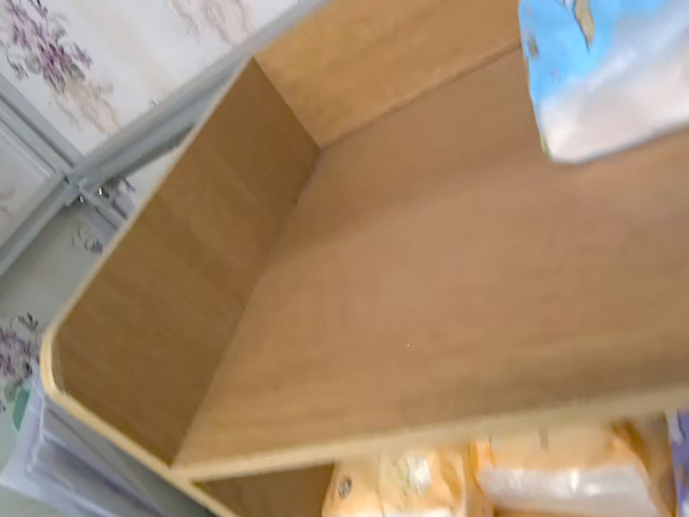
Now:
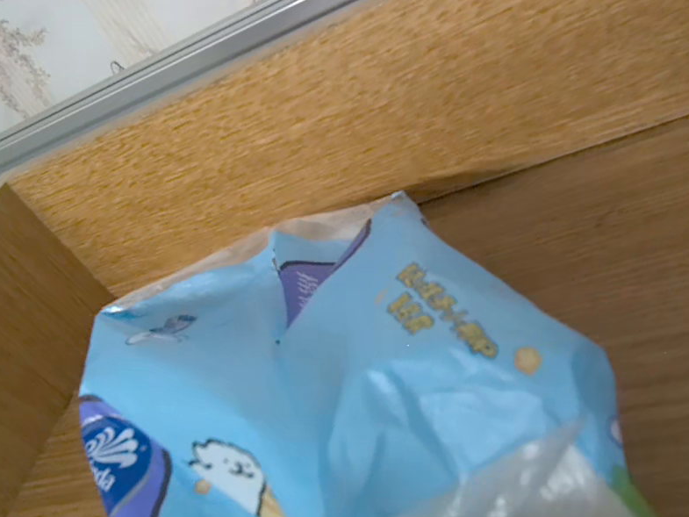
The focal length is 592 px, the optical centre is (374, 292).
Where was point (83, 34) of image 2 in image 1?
out of view
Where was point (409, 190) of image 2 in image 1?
hidden
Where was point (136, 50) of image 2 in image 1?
out of view
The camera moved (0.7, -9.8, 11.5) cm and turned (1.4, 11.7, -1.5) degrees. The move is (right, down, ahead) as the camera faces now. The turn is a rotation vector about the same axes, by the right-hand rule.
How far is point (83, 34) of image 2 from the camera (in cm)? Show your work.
Match in image 1: out of view, so can't triangulate
Depth by eye ≈ 38.3 cm
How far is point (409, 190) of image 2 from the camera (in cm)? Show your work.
Match in image 1: hidden, so can't triangulate
Depth by eye ≈ 24.4 cm
